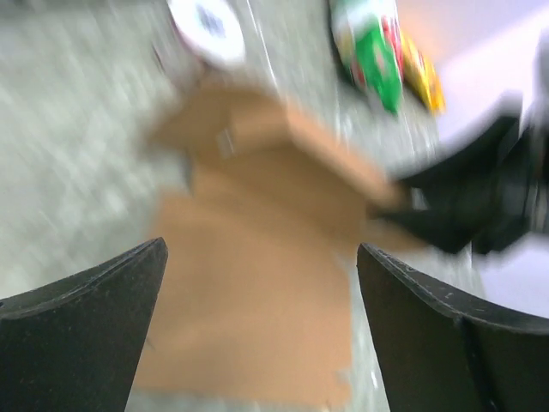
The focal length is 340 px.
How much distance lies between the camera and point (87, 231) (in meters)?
0.239

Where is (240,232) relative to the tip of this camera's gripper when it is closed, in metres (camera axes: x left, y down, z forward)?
(0.026, 0.005, 0.175)

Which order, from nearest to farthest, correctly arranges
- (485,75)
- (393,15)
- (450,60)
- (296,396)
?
(296,396) → (393,15) → (485,75) → (450,60)

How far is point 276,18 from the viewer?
0.471 meters

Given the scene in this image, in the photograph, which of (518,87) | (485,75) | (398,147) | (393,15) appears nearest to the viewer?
(393,15)

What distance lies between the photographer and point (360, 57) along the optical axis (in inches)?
18.31

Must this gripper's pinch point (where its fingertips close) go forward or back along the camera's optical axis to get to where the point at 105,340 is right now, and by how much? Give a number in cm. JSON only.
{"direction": "back", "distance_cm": 5.0}

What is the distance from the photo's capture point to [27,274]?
21.0 centimetres

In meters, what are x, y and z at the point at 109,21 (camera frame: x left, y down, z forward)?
(0.148, -0.168, 0.299)

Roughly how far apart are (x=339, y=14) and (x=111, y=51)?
0.383 meters

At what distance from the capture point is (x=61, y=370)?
0.257 feet

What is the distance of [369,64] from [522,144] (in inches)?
12.49

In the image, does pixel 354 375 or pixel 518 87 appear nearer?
pixel 354 375

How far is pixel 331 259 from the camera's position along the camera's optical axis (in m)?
0.398

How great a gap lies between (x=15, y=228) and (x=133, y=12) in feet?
0.749

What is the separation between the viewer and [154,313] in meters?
0.252

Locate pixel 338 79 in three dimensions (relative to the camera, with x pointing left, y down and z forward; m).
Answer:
(-0.103, -0.205, 0.533)

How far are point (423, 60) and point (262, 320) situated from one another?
650 mm

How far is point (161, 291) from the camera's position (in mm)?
260

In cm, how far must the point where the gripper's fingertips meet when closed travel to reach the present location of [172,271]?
14.6

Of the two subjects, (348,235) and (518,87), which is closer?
(348,235)

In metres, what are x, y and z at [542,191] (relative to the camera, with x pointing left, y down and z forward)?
(-0.148, -0.009, 0.183)

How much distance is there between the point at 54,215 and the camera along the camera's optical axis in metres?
0.228

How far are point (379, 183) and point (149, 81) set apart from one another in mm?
225

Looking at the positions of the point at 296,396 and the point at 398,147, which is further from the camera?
the point at 398,147

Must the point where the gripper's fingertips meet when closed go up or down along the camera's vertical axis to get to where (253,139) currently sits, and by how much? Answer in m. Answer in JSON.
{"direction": "up", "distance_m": 0.064}

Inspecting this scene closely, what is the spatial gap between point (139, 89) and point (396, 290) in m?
0.284
